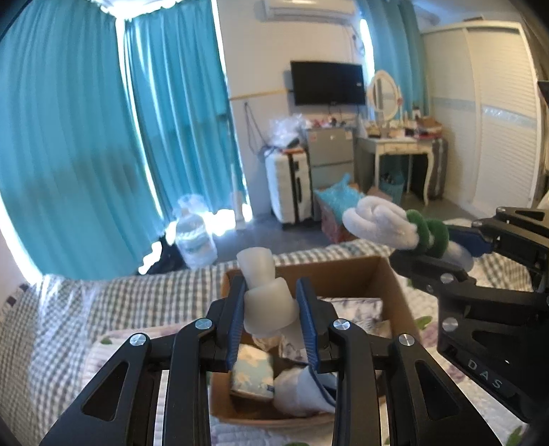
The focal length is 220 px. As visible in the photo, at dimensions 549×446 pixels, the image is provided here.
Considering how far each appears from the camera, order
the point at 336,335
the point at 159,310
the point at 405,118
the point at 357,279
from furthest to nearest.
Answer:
the point at 405,118 > the point at 159,310 > the point at 357,279 > the point at 336,335

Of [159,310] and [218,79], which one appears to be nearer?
[159,310]

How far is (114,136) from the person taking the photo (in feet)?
4.170

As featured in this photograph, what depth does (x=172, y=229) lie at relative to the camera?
58.73 inches

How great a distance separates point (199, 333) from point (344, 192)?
1506 millimetres

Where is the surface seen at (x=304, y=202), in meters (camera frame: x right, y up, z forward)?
(0.242, 0.167, 1.782)

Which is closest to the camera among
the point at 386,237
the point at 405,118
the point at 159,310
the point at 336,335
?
the point at 336,335

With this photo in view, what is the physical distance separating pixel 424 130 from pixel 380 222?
2.283 metres

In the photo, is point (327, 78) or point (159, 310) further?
point (327, 78)

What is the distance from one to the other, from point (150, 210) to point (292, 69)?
1789mm

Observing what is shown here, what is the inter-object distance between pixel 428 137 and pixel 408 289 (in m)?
2.023

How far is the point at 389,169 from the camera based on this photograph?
203.1cm

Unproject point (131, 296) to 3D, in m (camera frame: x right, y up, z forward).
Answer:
(-0.306, -0.156, 0.377)

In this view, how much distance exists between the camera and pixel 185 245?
1.438m

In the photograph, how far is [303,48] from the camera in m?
1.517

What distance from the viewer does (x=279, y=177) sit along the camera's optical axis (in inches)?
64.97

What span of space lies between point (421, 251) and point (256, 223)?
196.8 centimetres

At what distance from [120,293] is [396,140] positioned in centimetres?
208.7

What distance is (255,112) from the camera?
69.68 inches

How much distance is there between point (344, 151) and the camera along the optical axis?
1676 mm

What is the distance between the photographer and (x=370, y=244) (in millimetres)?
464

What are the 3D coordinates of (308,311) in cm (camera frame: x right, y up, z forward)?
(1.4, -3.6, 8.4)

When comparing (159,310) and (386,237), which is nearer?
(386,237)
